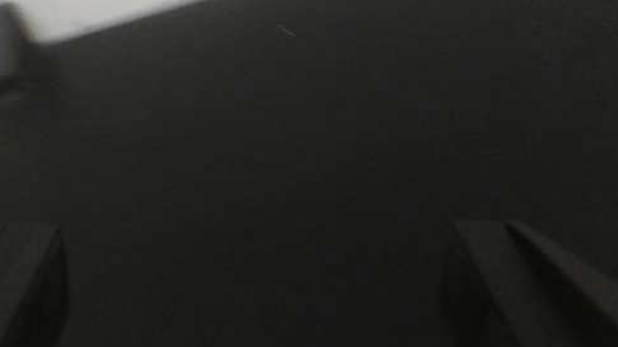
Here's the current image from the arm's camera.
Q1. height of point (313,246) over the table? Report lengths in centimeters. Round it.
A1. around 0 cm

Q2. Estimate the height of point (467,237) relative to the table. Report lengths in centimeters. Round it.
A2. around 25 cm

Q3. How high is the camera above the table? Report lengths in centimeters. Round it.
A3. around 34 cm

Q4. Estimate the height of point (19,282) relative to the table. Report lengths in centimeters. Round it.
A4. around 27 cm

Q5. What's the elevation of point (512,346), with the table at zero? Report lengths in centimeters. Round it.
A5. around 26 cm

